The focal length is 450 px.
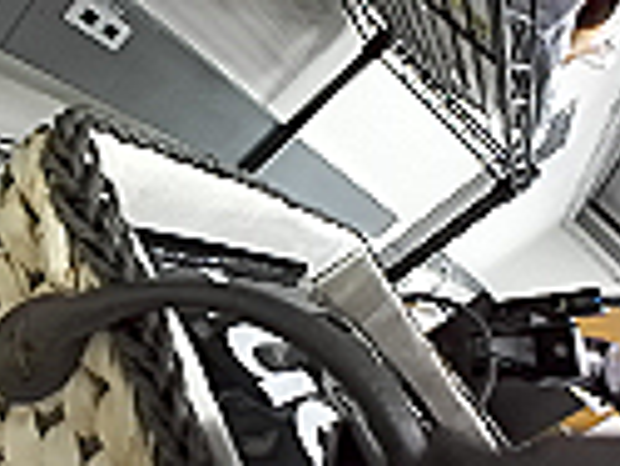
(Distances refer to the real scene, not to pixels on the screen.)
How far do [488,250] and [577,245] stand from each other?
1.577 metres

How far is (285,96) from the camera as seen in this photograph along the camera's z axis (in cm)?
82.2

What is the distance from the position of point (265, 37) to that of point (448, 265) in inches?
90.40

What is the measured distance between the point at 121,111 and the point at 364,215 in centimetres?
87.6

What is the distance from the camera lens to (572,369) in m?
0.397

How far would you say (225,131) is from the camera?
73.8 cm

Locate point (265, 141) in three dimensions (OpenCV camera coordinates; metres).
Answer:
(-0.082, -0.167, 0.812)

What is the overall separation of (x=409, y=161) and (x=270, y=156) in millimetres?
623

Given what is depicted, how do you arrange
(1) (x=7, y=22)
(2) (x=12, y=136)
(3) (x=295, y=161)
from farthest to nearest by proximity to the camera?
(3) (x=295, y=161)
(2) (x=12, y=136)
(1) (x=7, y=22)

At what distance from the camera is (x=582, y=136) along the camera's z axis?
2.419 metres

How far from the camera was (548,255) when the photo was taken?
14.835ft

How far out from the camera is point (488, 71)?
1.367 ft

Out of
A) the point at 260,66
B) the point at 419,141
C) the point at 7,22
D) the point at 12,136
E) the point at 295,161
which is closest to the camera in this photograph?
the point at 7,22

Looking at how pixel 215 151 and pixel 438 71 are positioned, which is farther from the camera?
pixel 215 151

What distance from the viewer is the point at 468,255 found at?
3237 millimetres

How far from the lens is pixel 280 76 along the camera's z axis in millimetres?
779

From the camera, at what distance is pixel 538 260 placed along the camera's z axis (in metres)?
4.515

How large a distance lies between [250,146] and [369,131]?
1.193ft

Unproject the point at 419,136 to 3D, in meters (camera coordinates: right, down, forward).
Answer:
(0.293, -0.261, 1.224)

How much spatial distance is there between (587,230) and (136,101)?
191.95 inches

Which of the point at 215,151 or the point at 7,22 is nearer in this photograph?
the point at 7,22

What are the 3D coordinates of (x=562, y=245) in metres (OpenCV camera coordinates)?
(2.516, 0.126, 4.553)
